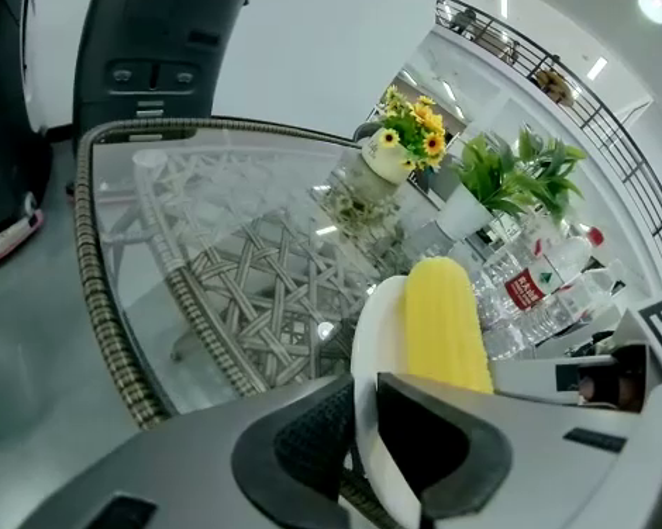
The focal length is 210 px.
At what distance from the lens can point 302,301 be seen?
6.36 inches

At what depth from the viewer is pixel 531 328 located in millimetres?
268

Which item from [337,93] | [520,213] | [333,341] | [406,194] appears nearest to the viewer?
[333,341]

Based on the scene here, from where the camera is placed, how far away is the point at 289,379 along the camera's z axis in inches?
4.76

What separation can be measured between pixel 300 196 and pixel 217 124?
0.157 m

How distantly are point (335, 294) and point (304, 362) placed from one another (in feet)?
0.218

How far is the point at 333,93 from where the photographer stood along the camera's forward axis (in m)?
2.015

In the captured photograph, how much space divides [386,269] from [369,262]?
0.081ft

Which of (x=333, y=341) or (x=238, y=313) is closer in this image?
(x=238, y=313)

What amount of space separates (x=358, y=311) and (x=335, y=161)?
0.294m

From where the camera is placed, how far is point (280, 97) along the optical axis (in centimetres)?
173.8

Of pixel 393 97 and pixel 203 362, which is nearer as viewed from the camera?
pixel 203 362

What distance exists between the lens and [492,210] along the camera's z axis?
33.8 cm

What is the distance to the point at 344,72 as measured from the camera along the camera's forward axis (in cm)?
183.4

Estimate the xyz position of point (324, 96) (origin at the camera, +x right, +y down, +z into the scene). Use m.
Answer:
(-0.119, -1.830, 1.997)

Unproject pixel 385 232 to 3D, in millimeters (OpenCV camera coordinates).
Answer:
(77, -46, 295)

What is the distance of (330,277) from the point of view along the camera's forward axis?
0.628 feet

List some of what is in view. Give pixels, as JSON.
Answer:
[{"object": "corn", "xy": [444, 325]}, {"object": "plate", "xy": [373, 336]}]
